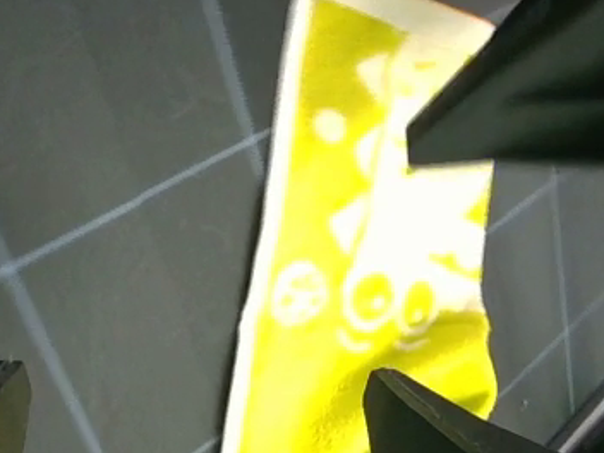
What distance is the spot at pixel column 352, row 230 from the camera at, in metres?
0.311
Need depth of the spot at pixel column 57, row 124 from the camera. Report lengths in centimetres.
21.8
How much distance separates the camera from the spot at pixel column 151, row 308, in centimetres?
24.9
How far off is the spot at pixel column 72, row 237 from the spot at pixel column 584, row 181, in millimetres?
351
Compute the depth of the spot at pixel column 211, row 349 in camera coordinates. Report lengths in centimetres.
27.1
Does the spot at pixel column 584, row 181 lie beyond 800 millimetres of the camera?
No
